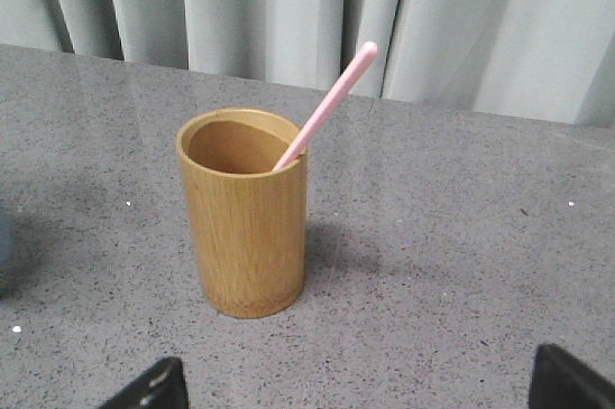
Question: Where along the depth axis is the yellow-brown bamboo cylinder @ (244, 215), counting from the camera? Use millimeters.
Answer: About 336 millimeters.

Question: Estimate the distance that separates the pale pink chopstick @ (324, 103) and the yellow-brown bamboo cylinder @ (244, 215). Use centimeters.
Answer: About 8.5 centimeters.

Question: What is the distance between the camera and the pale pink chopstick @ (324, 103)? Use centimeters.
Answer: About 30.4 centimeters.

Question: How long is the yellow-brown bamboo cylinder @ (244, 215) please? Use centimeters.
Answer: About 14.6 centimeters.

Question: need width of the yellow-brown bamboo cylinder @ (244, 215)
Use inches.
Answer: About 2.9 inches.

